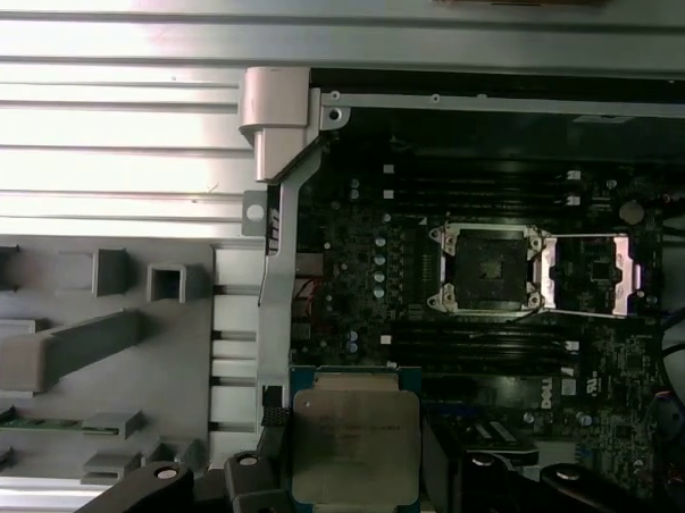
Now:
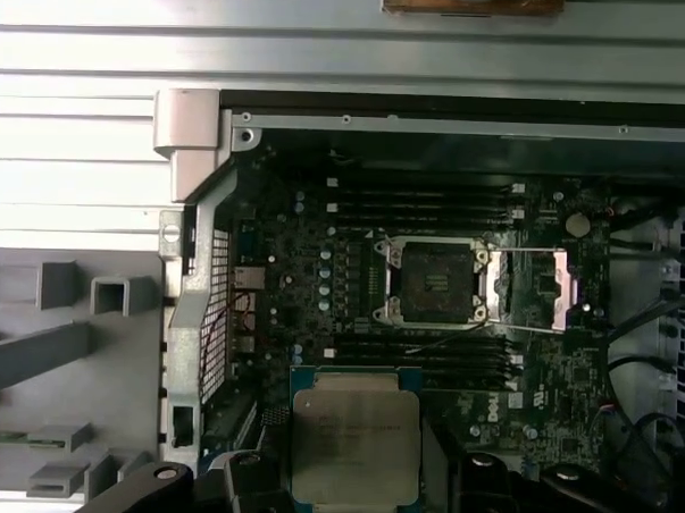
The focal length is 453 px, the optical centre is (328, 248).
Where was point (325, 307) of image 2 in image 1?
[380, 294]
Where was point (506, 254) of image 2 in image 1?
[559, 242]
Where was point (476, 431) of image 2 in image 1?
[530, 418]
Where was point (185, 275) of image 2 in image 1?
[267, 255]
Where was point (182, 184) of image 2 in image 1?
[270, 163]
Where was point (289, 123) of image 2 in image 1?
[378, 102]
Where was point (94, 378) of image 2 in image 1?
[145, 366]
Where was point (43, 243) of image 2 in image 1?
[93, 231]
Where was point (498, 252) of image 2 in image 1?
[553, 239]
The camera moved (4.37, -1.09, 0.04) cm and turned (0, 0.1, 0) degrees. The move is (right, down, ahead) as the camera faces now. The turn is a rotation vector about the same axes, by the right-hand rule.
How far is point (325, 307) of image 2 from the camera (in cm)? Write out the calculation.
Match in image 1: (380, 294)
Lens distortion: small
With the camera's turn undone = (380, 294) rotated by (0, -0.1, 0) degrees = (379, 294)
Shift in x = 379 - 325 = 54 px
Pixels from centre = 379 - 328 = 51 px
Depth = (focal length * move right - pixels from centre * move ahead) / shift = (453 * 4.37 - 51 * 0.04) / 54 = (1979.61 - 2.04) / 54 = 1977.57 / 54 = 36.6 cm
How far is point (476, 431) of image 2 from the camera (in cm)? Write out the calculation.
Match in image 1: (530, 418)
Lens distortion: small
With the camera's turn undone = (530, 418) rotated by (0, -0.1, 0) degrees = (529, 418)
Shift in x = 529 - 476 = 53 px
Pixels from centre = 529 - 328 = 201 px
Depth = (focal length * move right - pixels from centre * move ahead) / shift = (453 * 4.37 - 201 * 0.04) / 53 = (1979.61 - 8.04) / 53 = 1971.57 / 53 = 37.2 cm
